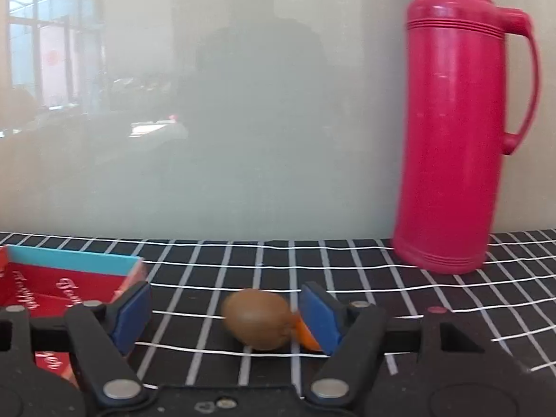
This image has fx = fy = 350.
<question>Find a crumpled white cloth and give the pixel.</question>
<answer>I can't tell, because I don't see any crumpled white cloth.</answer>
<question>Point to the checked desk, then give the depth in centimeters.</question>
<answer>(472, 310), 27.7 centimetres</answer>
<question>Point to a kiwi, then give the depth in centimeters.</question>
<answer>(258, 323), 25.2 centimetres</answer>
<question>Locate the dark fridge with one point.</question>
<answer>I can't answer that: there isn't a dark fridge in the photo.</answer>
